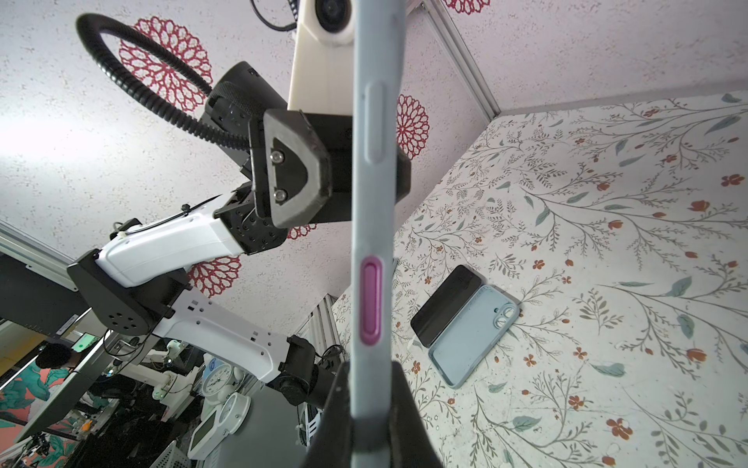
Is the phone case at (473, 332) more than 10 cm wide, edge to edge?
no

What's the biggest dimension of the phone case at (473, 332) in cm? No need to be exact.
15 cm

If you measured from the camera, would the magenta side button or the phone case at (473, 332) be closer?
the magenta side button

